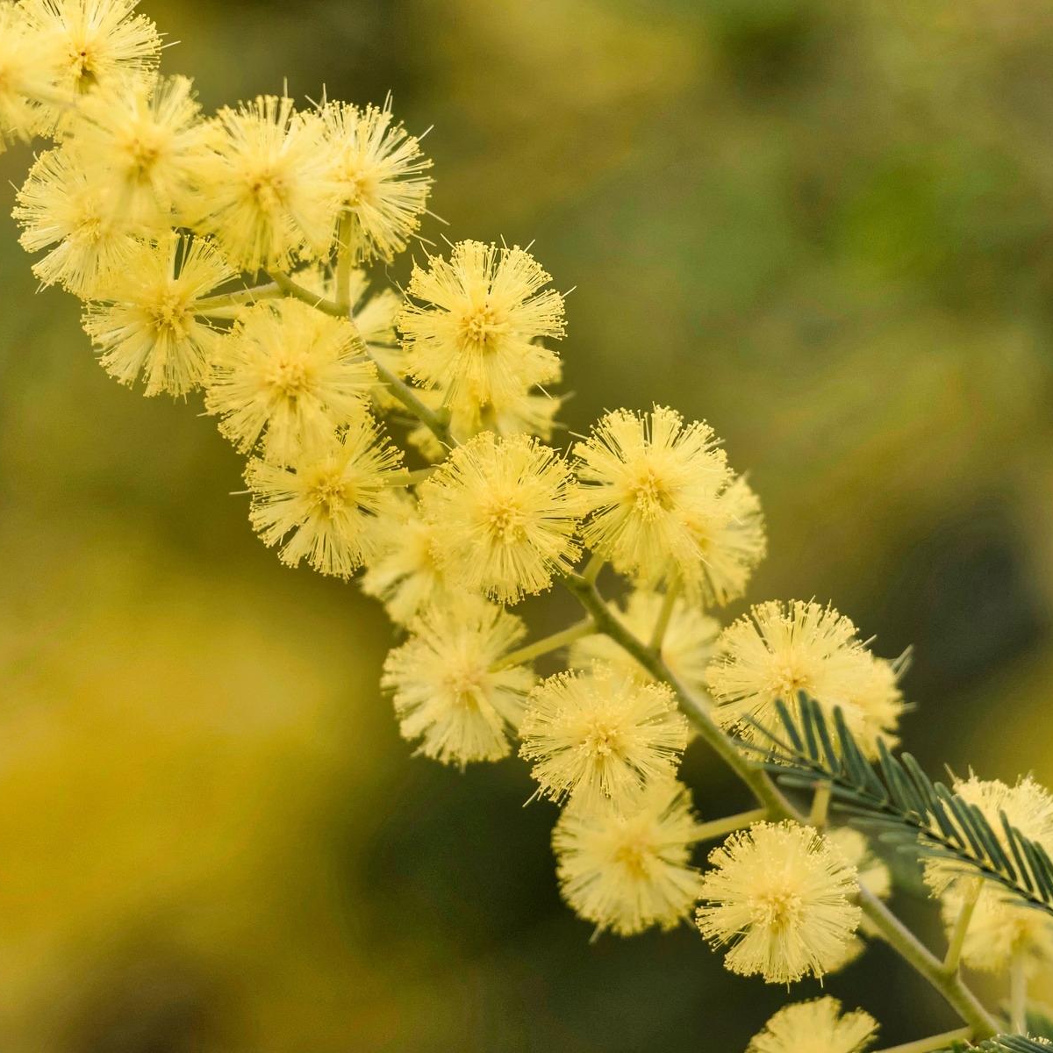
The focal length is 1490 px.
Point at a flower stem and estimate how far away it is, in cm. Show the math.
Location: (783, 807)
Edges: (568, 575), (992, 1033)
Span in pixels = sqrt((992 - 568)^2 + (1033 - 575)^2) = 624 px
True span: about 2.5 cm
Distance from the camera = focal length * true span / span in pixels = 1490 * 2.5 / 624 = 6.0 cm
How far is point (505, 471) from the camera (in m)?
0.058
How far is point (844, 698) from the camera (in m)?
0.061
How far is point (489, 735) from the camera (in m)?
0.065
